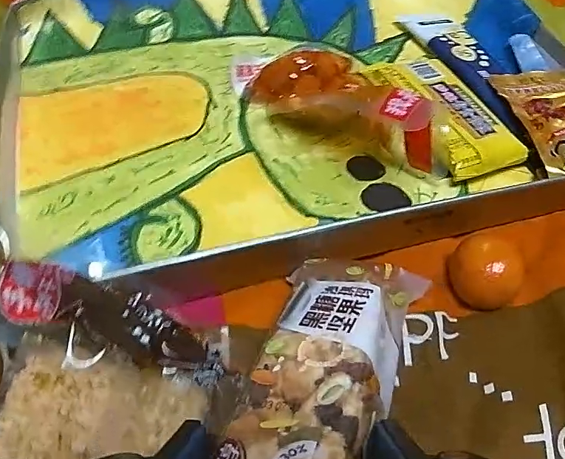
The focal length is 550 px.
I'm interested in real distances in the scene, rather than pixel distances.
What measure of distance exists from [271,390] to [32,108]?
0.792 ft

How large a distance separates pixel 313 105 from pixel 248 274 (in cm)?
9.2

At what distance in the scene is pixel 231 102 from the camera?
12.02 inches

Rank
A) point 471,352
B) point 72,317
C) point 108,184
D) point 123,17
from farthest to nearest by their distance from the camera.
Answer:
point 123,17 > point 108,184 > point 471,352 > point 72,317

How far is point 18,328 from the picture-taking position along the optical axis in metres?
0.165

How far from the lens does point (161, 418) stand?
16.2 centimetres

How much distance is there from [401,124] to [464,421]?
122 millimetres

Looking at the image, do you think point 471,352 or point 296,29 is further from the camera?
point 296,29

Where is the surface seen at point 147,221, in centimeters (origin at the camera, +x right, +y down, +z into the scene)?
(-6.3, -0.5, 25.1)

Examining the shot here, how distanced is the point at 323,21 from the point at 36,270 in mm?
277

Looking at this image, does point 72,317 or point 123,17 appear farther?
point 123,17

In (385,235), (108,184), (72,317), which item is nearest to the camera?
(72,317)

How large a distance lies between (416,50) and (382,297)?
23.2 centimetres

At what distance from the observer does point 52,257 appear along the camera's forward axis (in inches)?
9.27

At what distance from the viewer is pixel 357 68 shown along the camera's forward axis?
0.335 meters

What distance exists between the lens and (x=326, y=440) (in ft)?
0.436

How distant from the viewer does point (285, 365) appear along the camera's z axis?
15.4 centimetres

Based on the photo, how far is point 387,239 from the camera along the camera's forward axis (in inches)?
9.09

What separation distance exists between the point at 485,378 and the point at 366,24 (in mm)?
270

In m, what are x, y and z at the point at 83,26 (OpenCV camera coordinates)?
(-0.134, -0.142, 0.339)

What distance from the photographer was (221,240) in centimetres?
24.5

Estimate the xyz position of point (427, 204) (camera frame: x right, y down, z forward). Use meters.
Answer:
(0.059, -0.011, 0.220)
